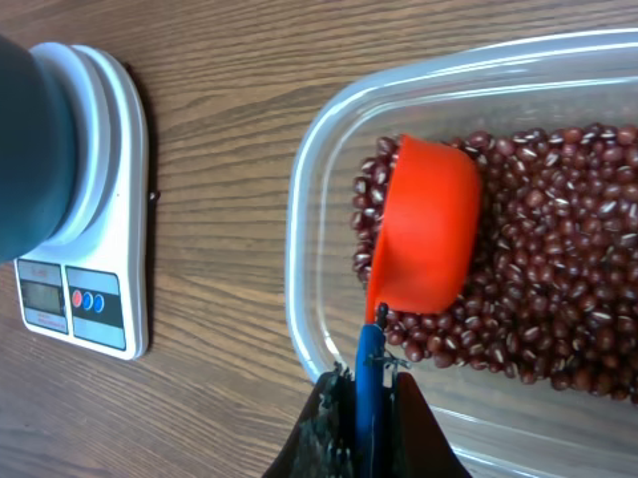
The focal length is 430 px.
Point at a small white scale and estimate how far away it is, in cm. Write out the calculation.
Pixel: (81, 272)
Edges: (80, 45), (82, 345)
Size in pixels = sqrt((82 - 80)^2 + (345 - 45)^2) = 300 px
True size ≈ 21.5 cm
Distance = focal length * true size / size in pixels = 430 * 21.5 / 300 = 30.8 cm
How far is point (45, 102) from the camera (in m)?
0.25
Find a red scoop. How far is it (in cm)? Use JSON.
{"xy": [427, 237], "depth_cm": 13.9}
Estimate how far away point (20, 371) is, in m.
0.40
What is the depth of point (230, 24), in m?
0.27
